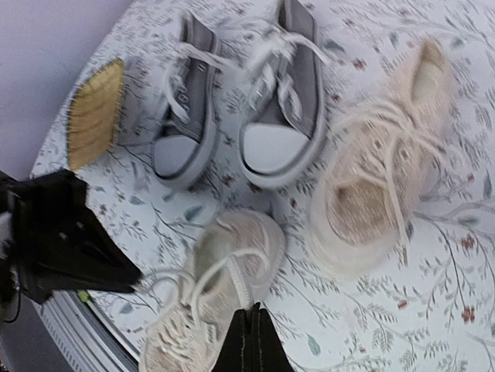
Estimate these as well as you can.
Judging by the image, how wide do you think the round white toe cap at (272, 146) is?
Looks like 2.3 inches.
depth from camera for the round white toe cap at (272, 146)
Looks like 9.9 inches.
